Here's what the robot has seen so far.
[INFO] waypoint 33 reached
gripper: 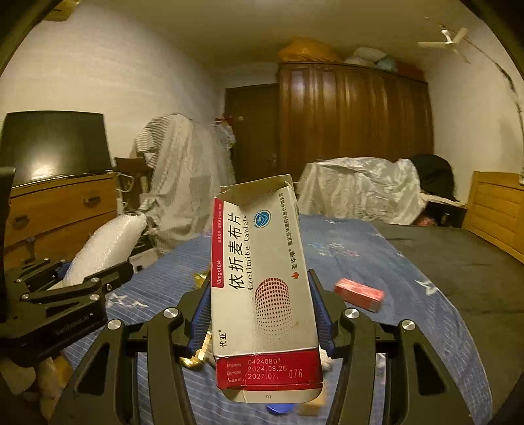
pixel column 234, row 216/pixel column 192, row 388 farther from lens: Pixel column 192, row 388
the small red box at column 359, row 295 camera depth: 0.40m
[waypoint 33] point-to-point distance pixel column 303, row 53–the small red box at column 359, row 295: 2.39m
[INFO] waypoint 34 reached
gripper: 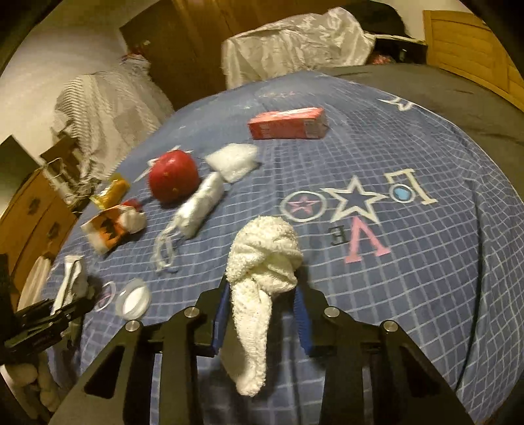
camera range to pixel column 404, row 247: 0.12m
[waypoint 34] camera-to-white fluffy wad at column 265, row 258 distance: 0.10m
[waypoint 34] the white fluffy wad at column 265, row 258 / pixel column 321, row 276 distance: 0.05m
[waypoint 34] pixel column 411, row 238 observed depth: 0.12m
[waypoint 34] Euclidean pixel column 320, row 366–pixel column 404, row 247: 0.10m
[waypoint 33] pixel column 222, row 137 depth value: 2.32m
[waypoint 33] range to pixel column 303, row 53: 1.60m
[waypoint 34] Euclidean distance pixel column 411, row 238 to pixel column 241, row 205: 0.15m
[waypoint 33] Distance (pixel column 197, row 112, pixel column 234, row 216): 2.51m
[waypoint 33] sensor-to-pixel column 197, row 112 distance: 2.10m
